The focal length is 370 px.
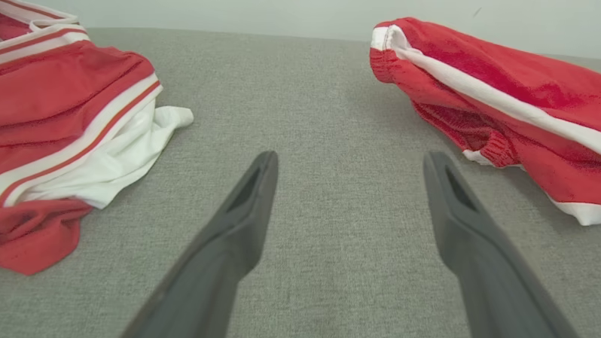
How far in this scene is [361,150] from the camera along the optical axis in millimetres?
280

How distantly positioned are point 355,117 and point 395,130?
0.036m

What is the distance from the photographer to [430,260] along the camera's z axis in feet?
0.737

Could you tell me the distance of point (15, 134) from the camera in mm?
238

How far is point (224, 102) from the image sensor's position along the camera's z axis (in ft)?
1.048

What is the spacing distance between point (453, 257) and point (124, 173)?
0.226m

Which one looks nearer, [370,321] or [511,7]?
[370,321]

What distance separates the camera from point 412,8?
565 millimetres

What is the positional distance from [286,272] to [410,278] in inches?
2.83

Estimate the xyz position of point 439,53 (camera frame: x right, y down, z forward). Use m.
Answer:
(0.105, -0.088, 0.262)

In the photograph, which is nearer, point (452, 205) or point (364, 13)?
point (452, 205)

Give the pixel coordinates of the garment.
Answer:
[543, 105]

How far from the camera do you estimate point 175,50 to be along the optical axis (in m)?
0.389

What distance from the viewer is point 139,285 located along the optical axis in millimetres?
214

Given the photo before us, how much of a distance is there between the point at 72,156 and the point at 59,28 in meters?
0.084

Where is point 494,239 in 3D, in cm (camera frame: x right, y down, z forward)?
(3.8, 1.4, 7.1)

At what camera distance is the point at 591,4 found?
558 millimetres

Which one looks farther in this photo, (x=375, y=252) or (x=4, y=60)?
(x=4, y=60)
